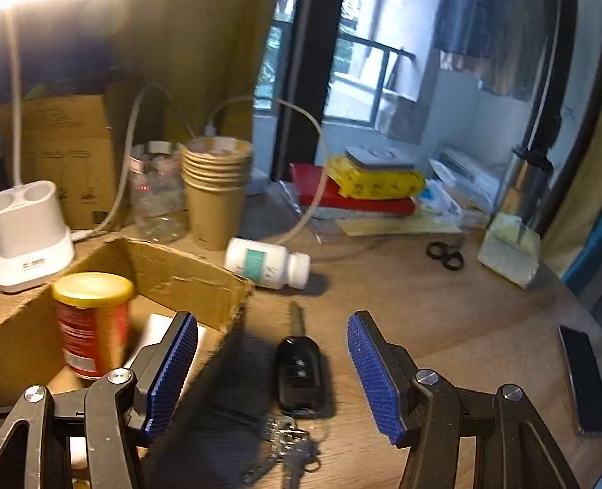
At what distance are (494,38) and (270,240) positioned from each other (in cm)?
144.7

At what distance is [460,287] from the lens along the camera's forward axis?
1.154ft

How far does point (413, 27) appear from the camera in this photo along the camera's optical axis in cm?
179.2

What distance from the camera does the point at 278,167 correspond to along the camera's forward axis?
0.59m

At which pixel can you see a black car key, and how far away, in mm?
(301, 373), 211 mm

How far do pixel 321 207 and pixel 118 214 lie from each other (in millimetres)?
263

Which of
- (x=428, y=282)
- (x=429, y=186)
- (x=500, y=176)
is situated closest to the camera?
(x=428, y=282)

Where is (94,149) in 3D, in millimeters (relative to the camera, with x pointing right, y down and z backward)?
(-217, -101, -263)

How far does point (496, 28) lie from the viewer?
94.0cm

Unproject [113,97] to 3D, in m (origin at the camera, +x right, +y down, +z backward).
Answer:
(-0.184, -0.147, -0.243)

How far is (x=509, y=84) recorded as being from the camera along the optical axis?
1.06 meters

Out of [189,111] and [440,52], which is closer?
[189,111]

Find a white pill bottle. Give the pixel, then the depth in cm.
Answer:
[267,264], 28.0 cm

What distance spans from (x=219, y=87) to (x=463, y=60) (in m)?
1.49

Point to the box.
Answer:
(177, 268)

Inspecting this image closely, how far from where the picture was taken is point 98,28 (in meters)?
0.25

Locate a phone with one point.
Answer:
(584, 378)

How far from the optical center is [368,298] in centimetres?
31.6

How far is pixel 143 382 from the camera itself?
0.07 metres

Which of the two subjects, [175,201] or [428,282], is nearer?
[175,201]
